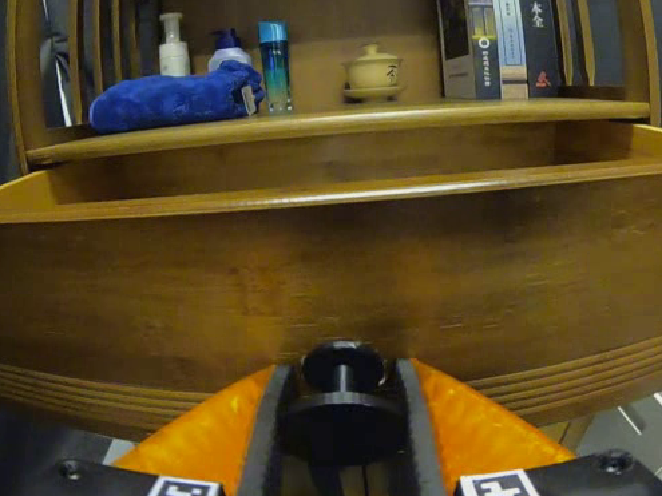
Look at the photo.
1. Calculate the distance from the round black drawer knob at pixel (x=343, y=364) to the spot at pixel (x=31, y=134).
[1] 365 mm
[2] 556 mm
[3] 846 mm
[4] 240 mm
[1] 365 mm
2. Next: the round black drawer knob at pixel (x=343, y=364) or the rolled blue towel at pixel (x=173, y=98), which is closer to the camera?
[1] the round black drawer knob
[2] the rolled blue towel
[1] the round black drawer knob
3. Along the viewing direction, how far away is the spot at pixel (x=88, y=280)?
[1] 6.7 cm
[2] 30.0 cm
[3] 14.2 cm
[3] 14.2 cm
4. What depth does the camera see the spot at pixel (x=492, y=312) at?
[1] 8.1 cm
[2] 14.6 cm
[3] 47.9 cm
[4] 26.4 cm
[2] 14.6 cm
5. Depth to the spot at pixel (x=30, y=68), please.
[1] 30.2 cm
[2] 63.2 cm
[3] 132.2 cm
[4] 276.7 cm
[1] 30.2 cm
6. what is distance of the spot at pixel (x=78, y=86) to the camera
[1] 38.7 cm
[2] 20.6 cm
[1] 38.7 cm
